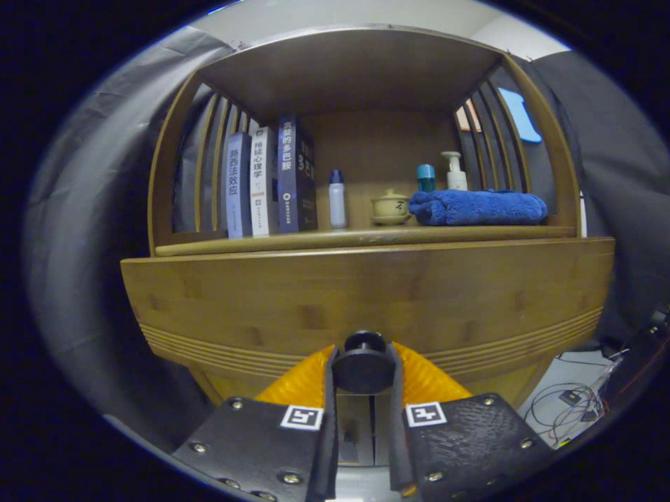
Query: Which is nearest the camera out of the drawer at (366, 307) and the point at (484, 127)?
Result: the drawer at (366, 307)
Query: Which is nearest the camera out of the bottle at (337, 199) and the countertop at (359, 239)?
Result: the countertop
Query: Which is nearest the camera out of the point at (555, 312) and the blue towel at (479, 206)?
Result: the point at (555, 312)
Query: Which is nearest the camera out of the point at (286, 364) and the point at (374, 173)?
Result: the point at (286, 364)
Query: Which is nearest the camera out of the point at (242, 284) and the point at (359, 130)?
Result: the point at (242, 284)
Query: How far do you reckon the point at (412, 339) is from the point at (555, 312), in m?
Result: approx. 0.145 m
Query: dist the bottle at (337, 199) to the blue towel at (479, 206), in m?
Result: approx. 0.283 m
